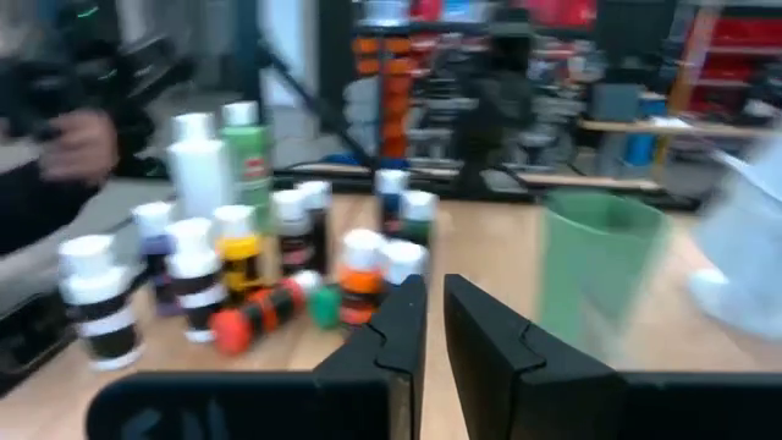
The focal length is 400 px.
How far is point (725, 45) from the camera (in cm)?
317.8
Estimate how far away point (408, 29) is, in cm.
215.5
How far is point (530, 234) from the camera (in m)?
0.54
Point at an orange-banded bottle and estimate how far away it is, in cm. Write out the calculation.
Pixel: (275, 304)
Opposite edges: (215, 341), (322, 282)
Size in the image = √((322 − 215)² + (341 − 282)²) = 122 px
Physical size ≈ 10.3 cm
Distance from the camera = focal length × physical size ÷ size in the image = 400 × 10.3 ÷ 122 = 33.8 cm
